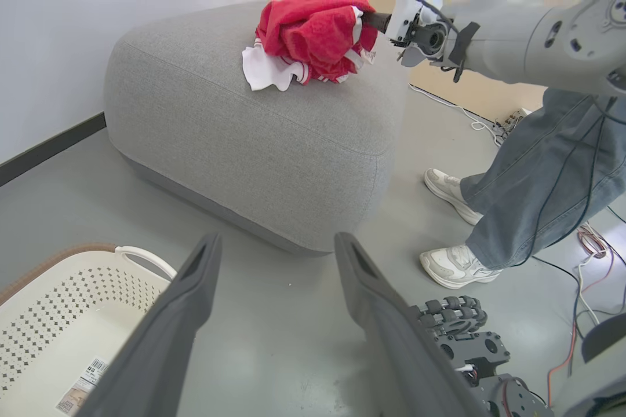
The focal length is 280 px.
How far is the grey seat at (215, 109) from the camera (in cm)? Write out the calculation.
Actual span ~ 52.1 cm
Opposite edges: (106, 78), (391, 160)
Span in the image = sqrt((391 - 106)**2 + (160 - 78)**2) = 297 px
Distance = focal length * actual span / span in the image = 280 * 52.1 / 297 = 49.1 cm
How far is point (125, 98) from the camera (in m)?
0.50
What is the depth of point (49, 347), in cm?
41.0
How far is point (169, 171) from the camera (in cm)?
56.1
